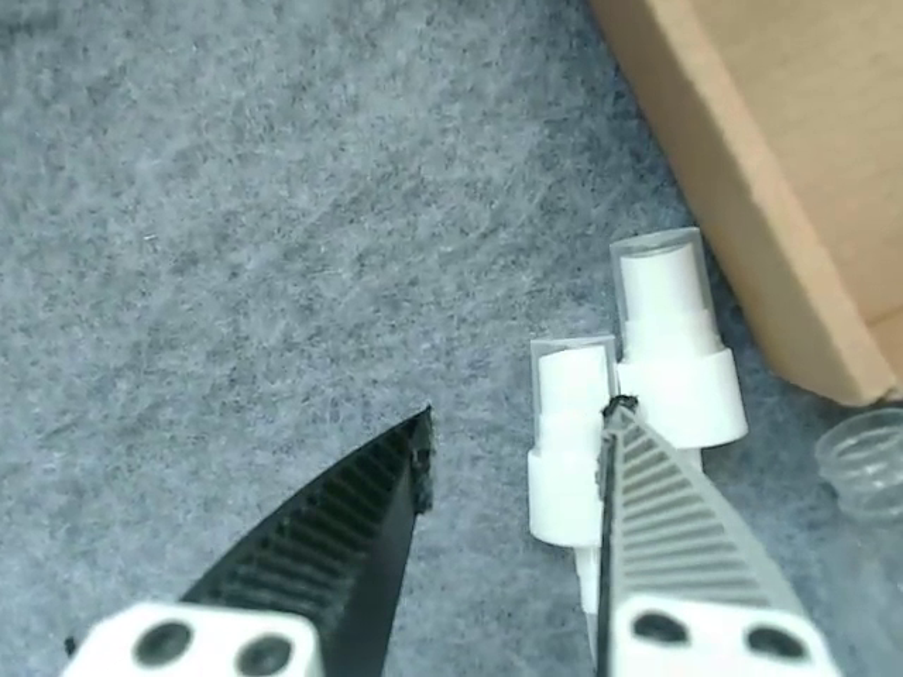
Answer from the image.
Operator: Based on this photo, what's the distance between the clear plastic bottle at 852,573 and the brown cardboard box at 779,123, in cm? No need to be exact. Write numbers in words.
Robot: ten centimetres
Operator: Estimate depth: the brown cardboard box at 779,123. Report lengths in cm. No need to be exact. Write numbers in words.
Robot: thirteen centimetres
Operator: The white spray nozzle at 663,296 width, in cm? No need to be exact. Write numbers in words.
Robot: two centimetres
